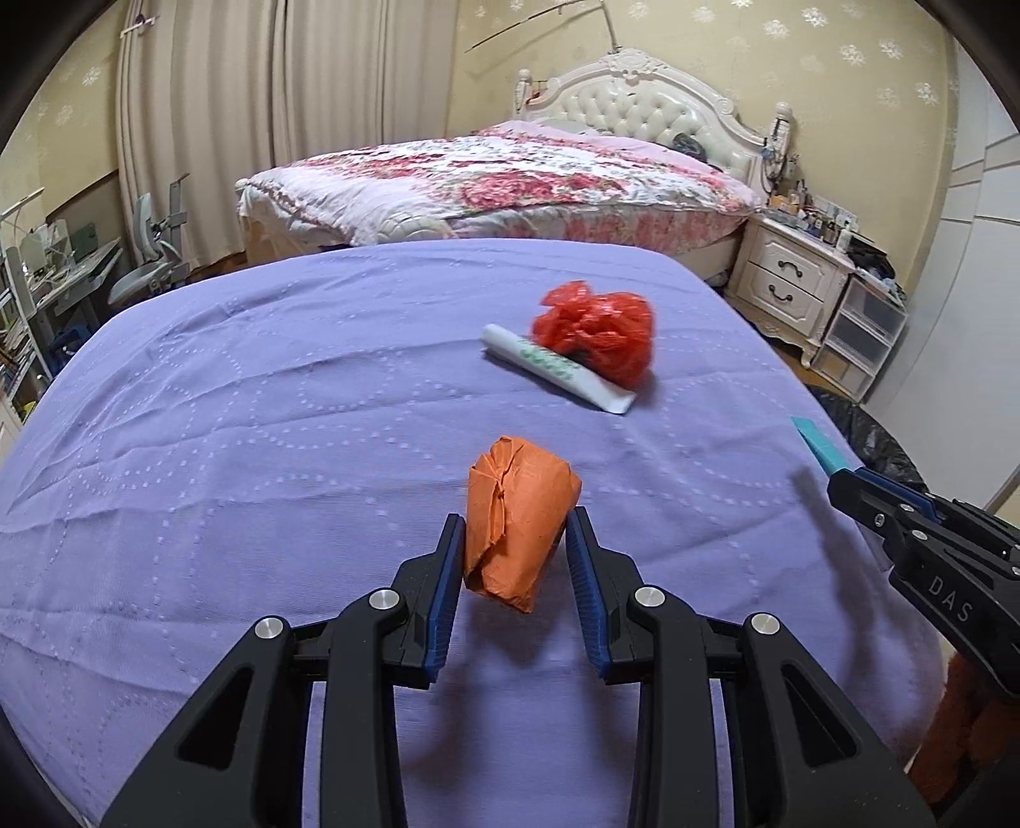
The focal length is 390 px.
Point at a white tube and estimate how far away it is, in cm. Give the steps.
Location: (504, 343)
Edges: (483, 332), (629, 406)
Apparent size = √((629 - 483)² + (406 - 332)²) = 164 px
Real size ≈ 9.5 cm
Depth = focal length · real size / apparent size = 390 · 9.5 / 164 = 22.6 cm
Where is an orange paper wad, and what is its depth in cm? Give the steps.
Location: (522, 493)
Edges: (468, 502), (557, 540)
Apparent size = √((557 - 468)² + (540 - 502)²) = 97 px
Real size ≈ 2.9 cm
Depth = focal length · real size / apparent size = 390 · 2.9 / 97 = 11.7 cm
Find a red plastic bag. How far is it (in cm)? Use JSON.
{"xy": [607, 332], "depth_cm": 20.5}
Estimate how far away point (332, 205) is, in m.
0.55
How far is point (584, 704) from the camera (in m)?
0.10
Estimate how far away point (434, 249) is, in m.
0.36
